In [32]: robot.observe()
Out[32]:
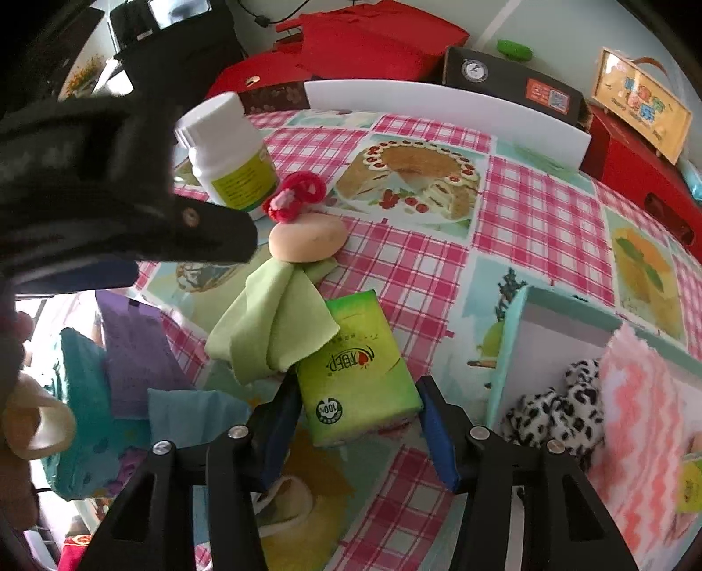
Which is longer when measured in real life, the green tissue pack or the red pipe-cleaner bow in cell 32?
green tissue pack
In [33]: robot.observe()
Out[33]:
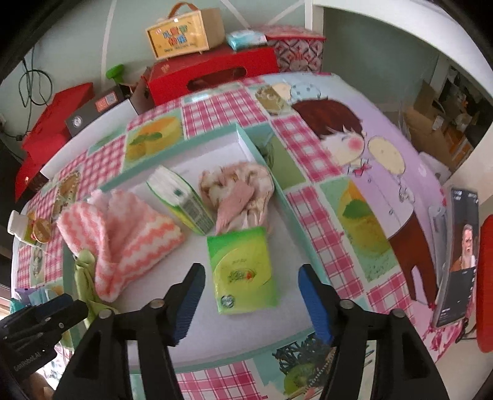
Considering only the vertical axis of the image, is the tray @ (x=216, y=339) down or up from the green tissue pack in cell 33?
down
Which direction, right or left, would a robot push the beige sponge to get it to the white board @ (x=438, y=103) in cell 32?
right
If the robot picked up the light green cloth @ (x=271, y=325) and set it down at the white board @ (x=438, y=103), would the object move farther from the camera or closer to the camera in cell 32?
farther
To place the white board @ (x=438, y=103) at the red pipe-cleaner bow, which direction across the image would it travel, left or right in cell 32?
left
